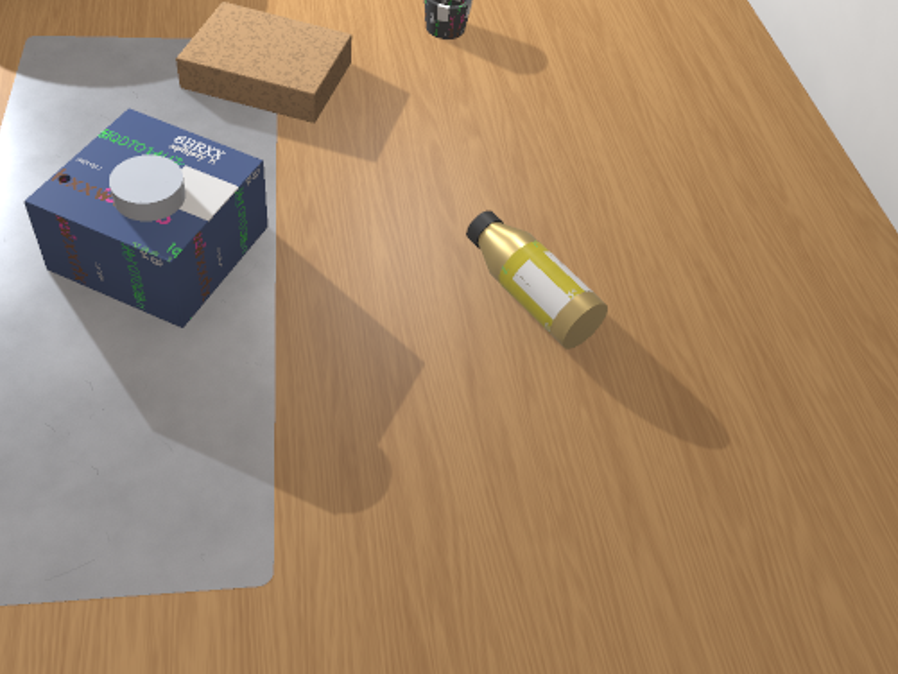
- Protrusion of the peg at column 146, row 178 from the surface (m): 0.02 meters
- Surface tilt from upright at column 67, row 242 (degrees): 0 degrees
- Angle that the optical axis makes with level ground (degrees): 52 degrees
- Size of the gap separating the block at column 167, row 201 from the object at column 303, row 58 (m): 0.12 meters
